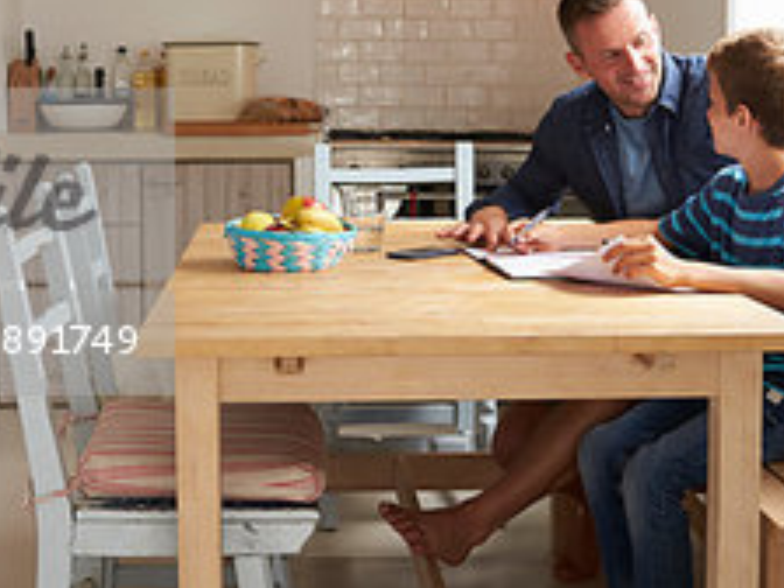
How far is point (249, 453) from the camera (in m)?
2.31
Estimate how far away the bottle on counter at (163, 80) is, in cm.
532.8
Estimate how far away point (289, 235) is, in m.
2.60
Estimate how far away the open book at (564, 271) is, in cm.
252.6
